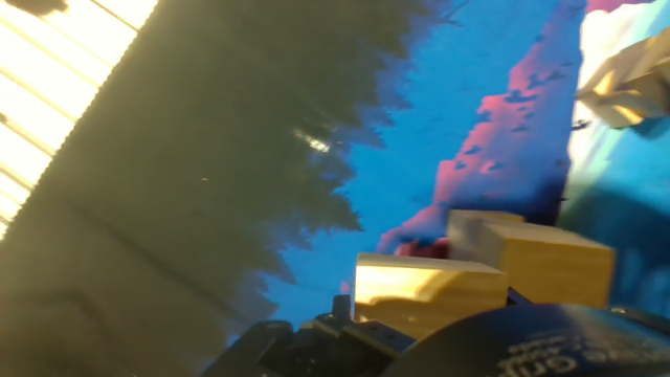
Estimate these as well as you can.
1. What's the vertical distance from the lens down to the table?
approx. 19.4 inches
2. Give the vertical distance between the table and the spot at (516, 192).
approx. 0.0 inches
